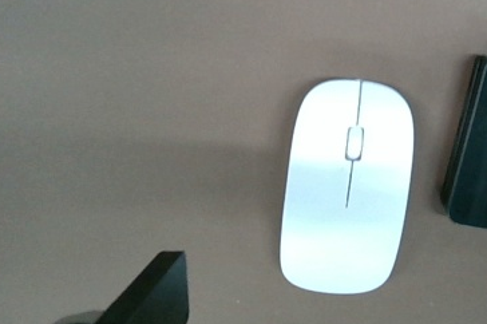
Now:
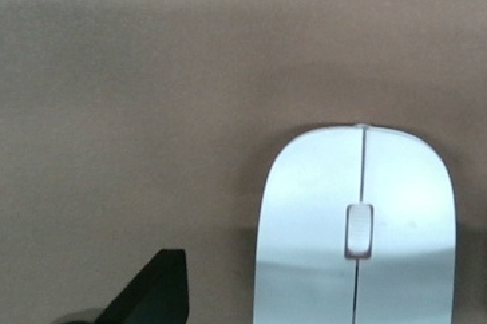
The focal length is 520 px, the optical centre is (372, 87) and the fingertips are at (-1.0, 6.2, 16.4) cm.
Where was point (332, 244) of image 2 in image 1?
[337, 151]
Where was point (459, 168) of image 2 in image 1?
[417, 110]
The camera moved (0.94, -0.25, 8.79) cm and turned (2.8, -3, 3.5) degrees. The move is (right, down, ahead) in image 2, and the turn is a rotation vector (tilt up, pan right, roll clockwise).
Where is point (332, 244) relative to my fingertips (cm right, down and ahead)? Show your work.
Match in image 1: (337, 151)
Lens distortion: small
With the camera's turn undone = (337, 151) rotated by (-2.8, 3, -3.5) degrees = (369, 178)
Parallax in y = 178 - 244 = -66 px
Pixels from centre = 178 - 87 = 91 px
Depth = (focal length * move down - pixels from centre * move ahead) / parallax = (520 * (-0.25) - 91 * 8.79) / (-66) = (-130 - 799.89) / (-66) = -929.89 / (-66) = 14.1 cm
Right of the camera = (x - centre x) * depth / focal length = (332 - 372) * 14.1 / 520 = -1.1 cm
Down from the camera = (y - centre y) * depth / focal length = (244 - 87) * 14.1 / 520 = 4.3 cm
From the fingertips = (right, down, depth) - fingertips = (-1.1, 4.3, 14.1) - (-1.0, 6.2, 16.4) = (-0.1, -1.9, -2.3) cm
Between the fingers? no
